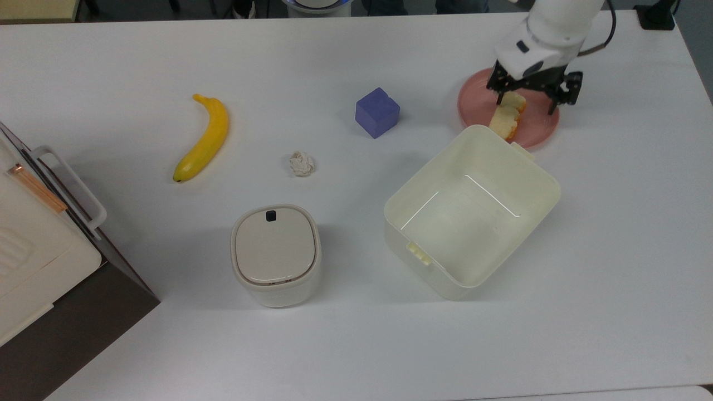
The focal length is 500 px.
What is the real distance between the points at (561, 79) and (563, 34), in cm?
14.3
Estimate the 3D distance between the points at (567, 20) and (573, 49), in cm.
6.9
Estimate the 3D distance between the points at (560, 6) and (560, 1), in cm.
0.8
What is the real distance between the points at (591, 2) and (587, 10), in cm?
1.2
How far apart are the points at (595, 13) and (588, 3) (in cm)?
3.4
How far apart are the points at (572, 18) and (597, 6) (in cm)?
3.2
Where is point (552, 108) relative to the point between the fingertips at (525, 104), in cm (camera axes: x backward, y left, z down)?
3.2, -3.9, 1.2
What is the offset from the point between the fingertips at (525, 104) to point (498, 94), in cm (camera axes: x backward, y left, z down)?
1.6, 5.3, -1.5
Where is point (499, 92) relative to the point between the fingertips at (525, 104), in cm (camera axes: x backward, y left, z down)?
2.1, 5.3, -1.8
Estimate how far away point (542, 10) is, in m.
0.67
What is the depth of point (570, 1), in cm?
63.1
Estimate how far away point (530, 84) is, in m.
0.85
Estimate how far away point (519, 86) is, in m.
0.85
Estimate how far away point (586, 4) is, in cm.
63.2
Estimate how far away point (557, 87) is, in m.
0.85
